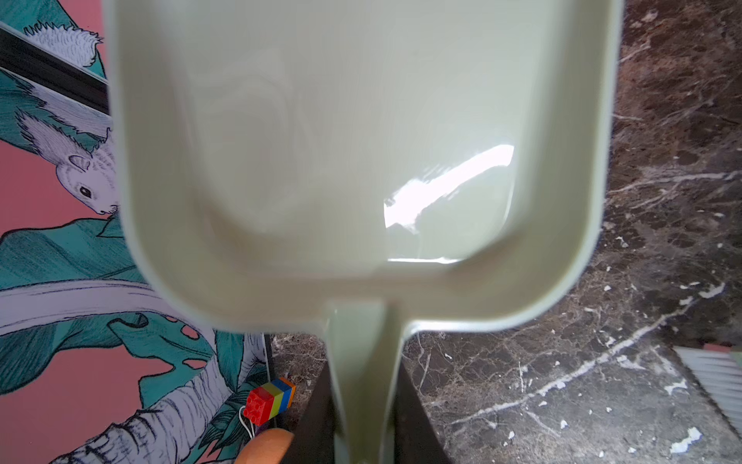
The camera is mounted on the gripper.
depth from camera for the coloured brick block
37.7 cm.
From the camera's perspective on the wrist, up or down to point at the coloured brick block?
Down.
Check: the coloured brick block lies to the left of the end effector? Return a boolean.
True
